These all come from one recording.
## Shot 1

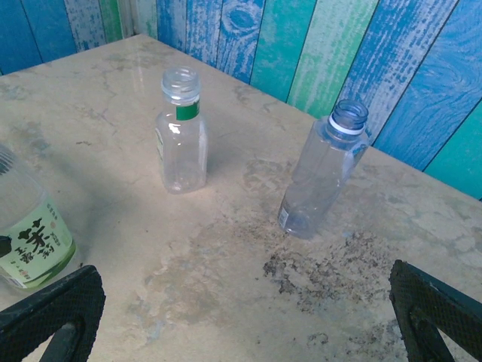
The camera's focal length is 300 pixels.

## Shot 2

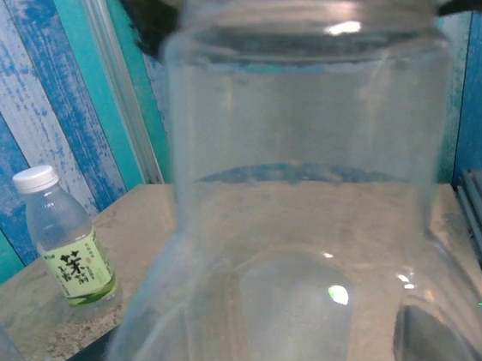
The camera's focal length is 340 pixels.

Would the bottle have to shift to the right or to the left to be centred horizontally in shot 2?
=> right
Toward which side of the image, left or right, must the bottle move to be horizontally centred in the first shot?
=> left
